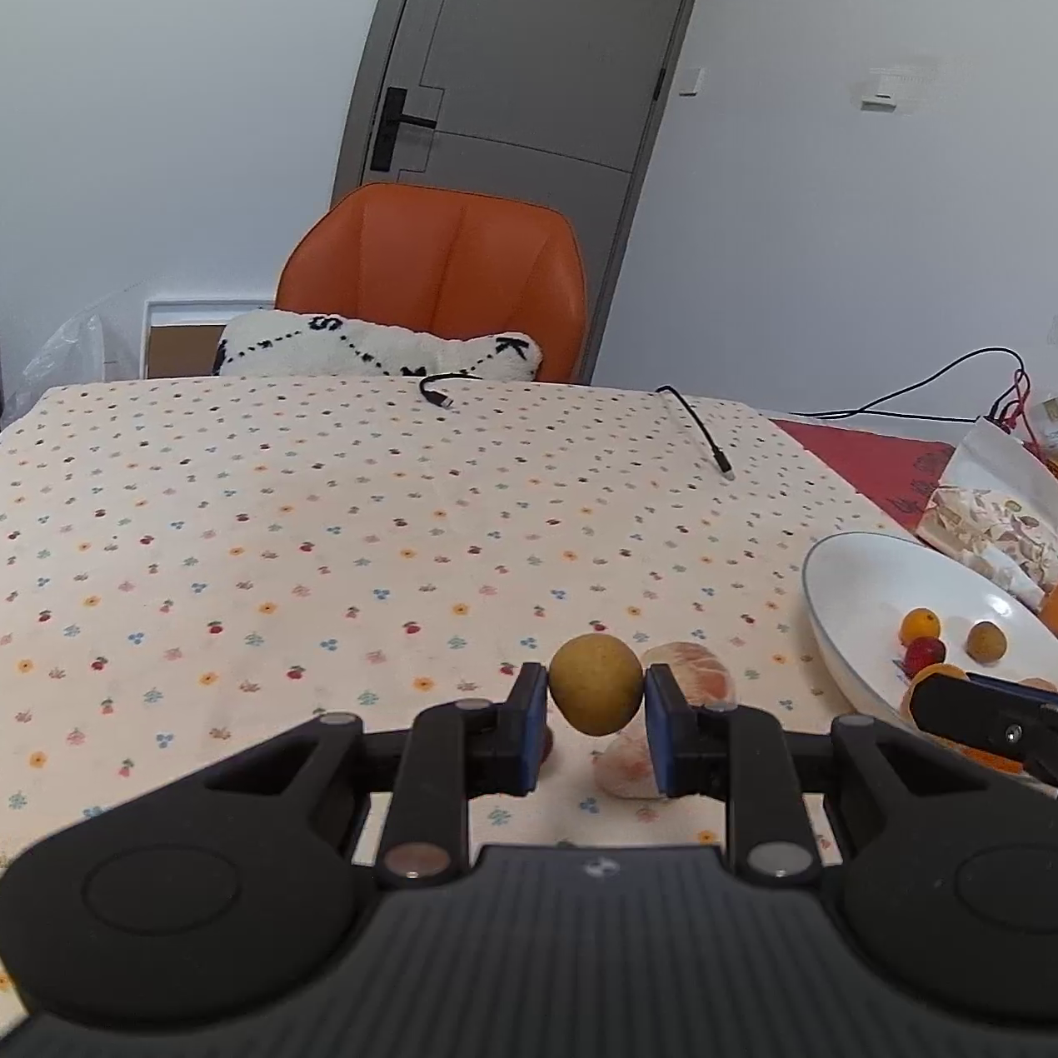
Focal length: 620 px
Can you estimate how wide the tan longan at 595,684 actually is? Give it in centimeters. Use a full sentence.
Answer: Side to side, the width of the tan longan at 595,684 is about 2.3cm.
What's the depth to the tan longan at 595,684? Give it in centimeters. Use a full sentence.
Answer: From the lens, the tan longan at 595,684 is about 14.6cm away.
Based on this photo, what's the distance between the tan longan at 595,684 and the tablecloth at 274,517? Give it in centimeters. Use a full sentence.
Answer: As the crow flies, the tan longan at 595,684 to the tablecloth at 274,517 is 23.8cm.
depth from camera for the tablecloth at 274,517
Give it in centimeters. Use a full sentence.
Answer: The tablecloth at 274,517 appears at a camera distance of 30.2cm.
